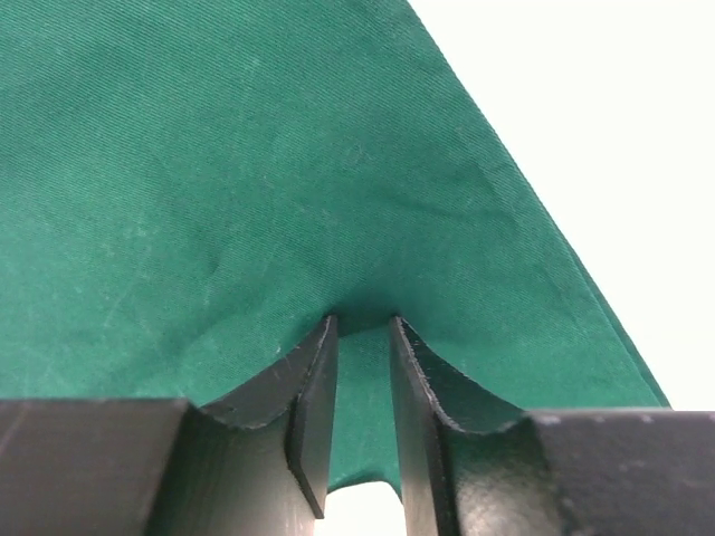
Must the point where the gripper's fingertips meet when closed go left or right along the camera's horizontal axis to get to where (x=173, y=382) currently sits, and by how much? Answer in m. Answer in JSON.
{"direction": "left", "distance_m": 0.067}

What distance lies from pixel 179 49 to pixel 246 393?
0.303 ft

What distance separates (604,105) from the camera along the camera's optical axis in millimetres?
131

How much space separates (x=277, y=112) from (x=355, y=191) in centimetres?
3.1

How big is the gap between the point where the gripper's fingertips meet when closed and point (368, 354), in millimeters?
10

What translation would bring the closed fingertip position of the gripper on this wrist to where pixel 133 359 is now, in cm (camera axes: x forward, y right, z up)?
(0.2, -8.0, -1.1)

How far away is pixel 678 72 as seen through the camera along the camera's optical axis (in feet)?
0.418

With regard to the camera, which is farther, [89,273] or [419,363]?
[89,273]

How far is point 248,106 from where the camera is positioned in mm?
122

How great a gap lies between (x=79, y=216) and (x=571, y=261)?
6.07 inches

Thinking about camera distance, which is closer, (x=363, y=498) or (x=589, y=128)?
(x=589, y=128)

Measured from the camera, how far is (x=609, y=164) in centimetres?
13.4

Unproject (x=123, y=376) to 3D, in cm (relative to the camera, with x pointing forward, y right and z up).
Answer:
(15.5, -8.6, -3.6)

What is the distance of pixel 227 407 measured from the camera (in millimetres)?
71

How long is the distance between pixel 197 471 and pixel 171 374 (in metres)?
0.137

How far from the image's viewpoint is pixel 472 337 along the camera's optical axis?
0.150 meters

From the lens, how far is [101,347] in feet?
0.492

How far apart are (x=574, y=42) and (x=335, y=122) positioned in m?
0.073

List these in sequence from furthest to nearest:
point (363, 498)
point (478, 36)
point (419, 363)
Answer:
point (363, 498) > point (478, 36) > point (419, 363)

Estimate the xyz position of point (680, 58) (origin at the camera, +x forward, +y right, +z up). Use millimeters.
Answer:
(126, 91, 63)

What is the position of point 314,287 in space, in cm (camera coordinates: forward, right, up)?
(14.2, -1.7, -0.4)

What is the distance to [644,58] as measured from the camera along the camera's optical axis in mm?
126

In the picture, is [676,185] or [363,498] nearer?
[676,185]

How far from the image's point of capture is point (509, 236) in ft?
0.451

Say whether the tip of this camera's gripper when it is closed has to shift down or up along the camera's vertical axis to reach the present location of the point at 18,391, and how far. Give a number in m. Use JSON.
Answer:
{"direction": "down", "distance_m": 0.024}

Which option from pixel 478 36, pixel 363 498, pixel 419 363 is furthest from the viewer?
pixel 363 498

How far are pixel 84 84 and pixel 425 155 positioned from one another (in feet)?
0.314
